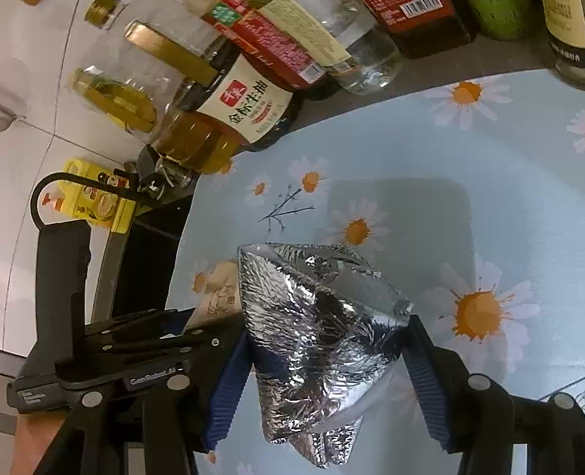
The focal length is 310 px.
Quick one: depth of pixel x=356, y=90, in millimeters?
Roughly 252 mm from the viewpoint.

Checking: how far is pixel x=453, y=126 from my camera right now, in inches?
Somewhere near 7.2 in.

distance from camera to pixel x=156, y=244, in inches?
30.7 in from the camera.

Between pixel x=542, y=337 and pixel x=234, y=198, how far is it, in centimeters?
Around 32.7 cm.

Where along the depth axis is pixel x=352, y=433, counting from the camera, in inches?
Approximately 3.7 in.

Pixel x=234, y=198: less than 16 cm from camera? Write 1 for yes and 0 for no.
0

